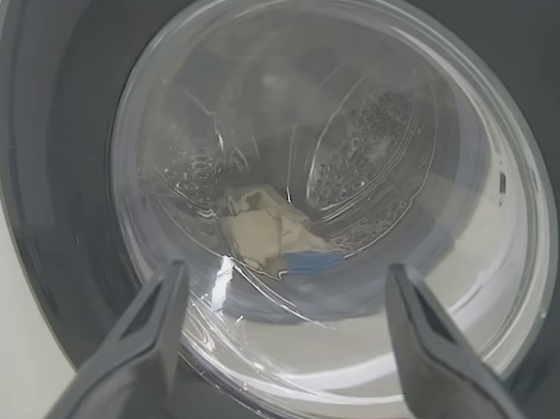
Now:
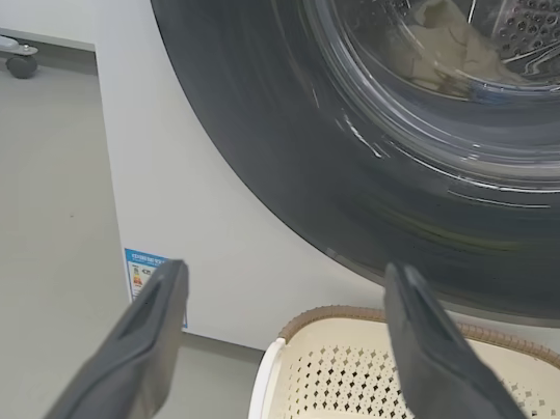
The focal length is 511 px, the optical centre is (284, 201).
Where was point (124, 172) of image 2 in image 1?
[0, 378]
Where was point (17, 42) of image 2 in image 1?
out of view
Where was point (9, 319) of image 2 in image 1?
out of view
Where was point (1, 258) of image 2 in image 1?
out of view
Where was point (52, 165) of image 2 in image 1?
out of view
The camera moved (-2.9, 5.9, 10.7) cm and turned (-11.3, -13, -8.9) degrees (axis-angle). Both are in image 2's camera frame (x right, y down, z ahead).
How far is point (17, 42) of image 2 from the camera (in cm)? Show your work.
Same point in image 1: out of view, so can't triangulate
Depth ~ 112.6 cm
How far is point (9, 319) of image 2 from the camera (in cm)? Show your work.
Same point in image 1: out of view, so can't triangulate
Depth ~ 61.0 cm
